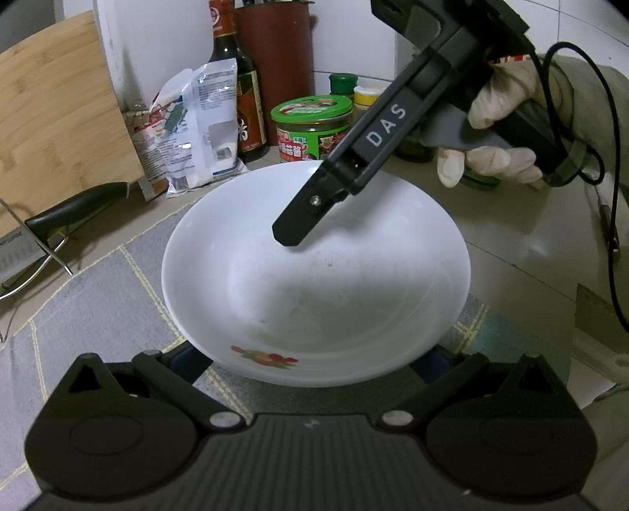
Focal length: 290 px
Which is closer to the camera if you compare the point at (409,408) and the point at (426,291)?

point at (409,408)

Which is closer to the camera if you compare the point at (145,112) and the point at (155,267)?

point at (155,267)

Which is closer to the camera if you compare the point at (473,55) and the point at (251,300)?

point at (473,55)

